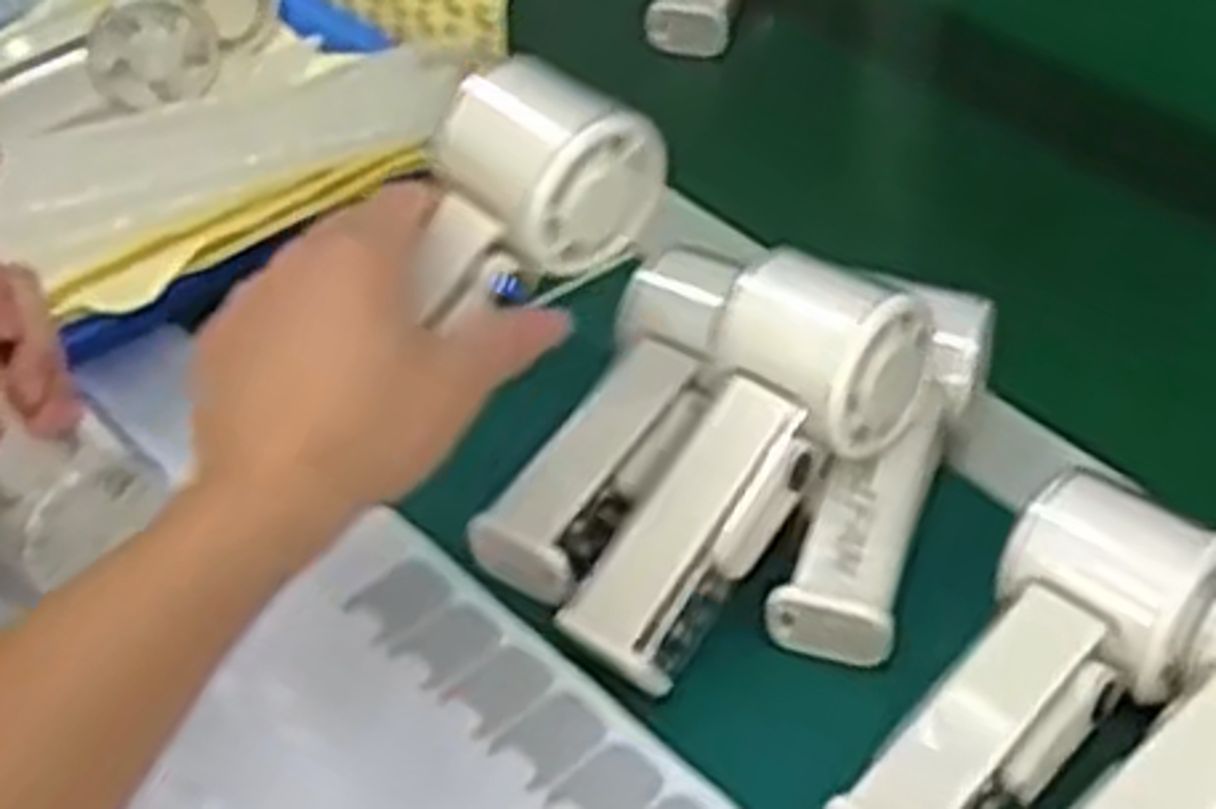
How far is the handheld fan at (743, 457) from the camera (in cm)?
56.1
